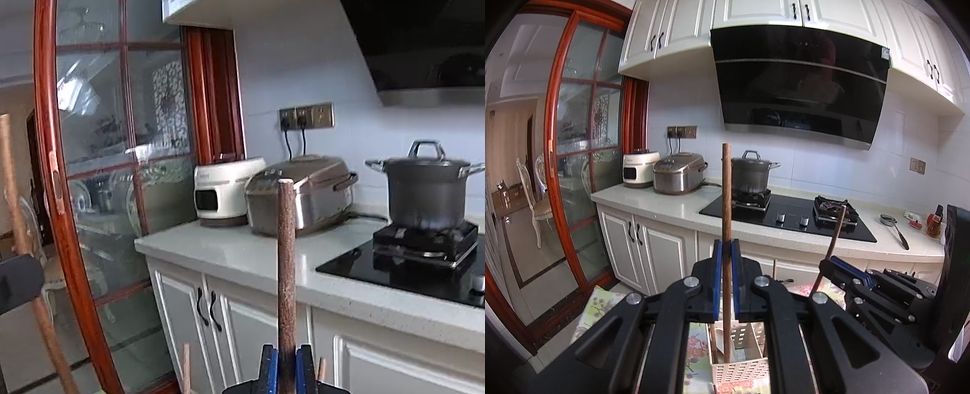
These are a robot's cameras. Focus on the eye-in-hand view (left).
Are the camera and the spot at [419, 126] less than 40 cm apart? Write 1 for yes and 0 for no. 0
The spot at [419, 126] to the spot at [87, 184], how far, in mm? About 1189 mm.
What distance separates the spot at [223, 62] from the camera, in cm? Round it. The camera is 162 cm from the spot at [223, 62].
